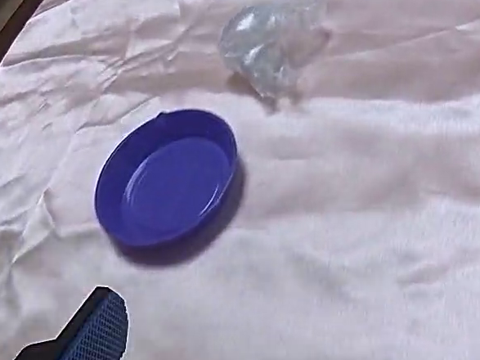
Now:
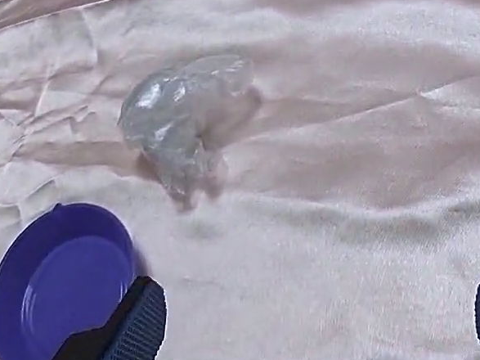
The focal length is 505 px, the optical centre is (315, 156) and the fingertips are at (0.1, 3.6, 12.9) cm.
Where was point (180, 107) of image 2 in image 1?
[270, 32]
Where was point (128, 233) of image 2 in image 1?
[231, 128]
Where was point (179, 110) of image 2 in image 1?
[268, 35]
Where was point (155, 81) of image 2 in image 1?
[249, 12]
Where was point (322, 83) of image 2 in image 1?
[377, 22]
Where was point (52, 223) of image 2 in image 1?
[155, 129]
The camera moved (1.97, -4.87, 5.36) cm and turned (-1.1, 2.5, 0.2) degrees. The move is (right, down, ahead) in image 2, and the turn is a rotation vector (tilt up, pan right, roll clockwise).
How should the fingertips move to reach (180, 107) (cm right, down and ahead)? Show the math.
Match in image 1: (270, 32)
Lens distortion: small
With the camera's turn undone = (270, 32) rotated by (1.1, -2.5, -0.2) degrees = (247, 21)
Disparity in y = 21 - 107 = -86 px
Pixels from centre = 21 - 156 = -135 px
Depth = (focal length * move down - pixels from centre * move ahead) / disparity = (505 * (-4.87) - (-135) * 5.36) / (-86) = (-2459.35 - (-723.6)) / (-86) = -1735.75 / (-86) = 20.2 cm
Right of the camera ~ -5.6 cm
Down from the camera ~ -2.0 cm
Offset = (right, down, depth) - fingertips = (-5.6, -2.0, 20.2) - (0.1, 3.6, 12.9) = (-5.7, -5.6, 7.3) cm
Between the fingers? no
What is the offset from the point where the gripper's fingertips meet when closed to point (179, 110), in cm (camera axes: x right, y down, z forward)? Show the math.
Match in image 1: (268, 35)
Lens distortion: small
With the camera's turn undone = (268, 35) rotated by (1.1, -2.5, -0.2) degrees = (245, 24)
Disparity in y = 24 - 110 = -86 px
Pixels from centre = 24 - 156 = -132 px
Depth = (focal length * move down - pixels from centre * move ahead) / disparity = (505 * (-4.87) - (-132) * 5.36) / (-86) = (-2459.35 - (-707.52)) / (-86) = -1751.83 / (-86) = 20.4 cm
Right of the camera = (x - centre x) * depth / focal length = (179 - 315) * 20.4 / 505 = -5.5 cm
Down from the camera = (y - centre y) * depth / focal length = (110 - 156) * 20.4 / 505 = -1.9 cm
Offset = (right, down, depth) - fingertips = (-5.5, -1.9, 20.4) - (0.1, 3.6, 12.9) = (-5.6, -5.5, 7.5) cm
Between the fingers? no
